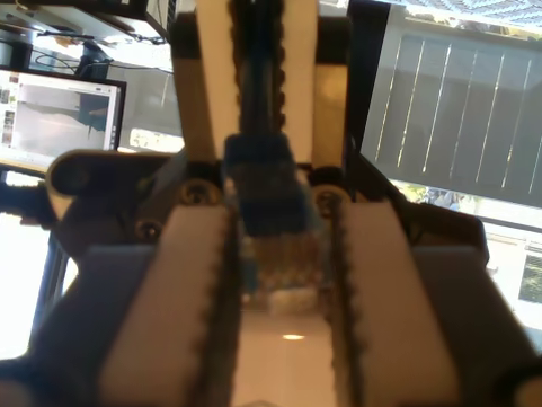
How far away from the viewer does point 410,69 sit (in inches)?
95.74

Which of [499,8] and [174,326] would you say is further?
[499,8]

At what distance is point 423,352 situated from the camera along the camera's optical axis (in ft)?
0.26

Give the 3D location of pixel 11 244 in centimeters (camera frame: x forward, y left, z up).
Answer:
(275.9, 102.2, -16.1)

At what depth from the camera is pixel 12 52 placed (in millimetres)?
2274

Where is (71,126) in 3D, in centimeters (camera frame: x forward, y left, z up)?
(210.8, 60.0, 23.0)

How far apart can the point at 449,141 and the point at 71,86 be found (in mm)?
1267

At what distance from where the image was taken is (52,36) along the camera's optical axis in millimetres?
2059

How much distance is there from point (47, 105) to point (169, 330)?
2.19 m

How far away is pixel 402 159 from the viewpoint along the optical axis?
96.31 inches

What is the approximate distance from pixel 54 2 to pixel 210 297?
1741 millimetres

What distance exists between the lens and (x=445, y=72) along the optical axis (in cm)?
240.3

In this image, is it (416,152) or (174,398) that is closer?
(174,398)

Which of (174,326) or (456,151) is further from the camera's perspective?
(456,151)

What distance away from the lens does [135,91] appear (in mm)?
2466

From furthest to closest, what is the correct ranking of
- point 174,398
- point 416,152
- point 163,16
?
point 416,152 > point 163,16 > point 174,398

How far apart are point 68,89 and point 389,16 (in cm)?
112.4

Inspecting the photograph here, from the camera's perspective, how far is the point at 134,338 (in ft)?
0.27

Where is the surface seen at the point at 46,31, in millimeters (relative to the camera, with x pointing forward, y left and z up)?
(1987, 630, 484)

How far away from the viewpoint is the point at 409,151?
8.010 feet

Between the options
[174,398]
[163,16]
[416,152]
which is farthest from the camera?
[416,152]

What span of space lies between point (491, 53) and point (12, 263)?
1.97 m
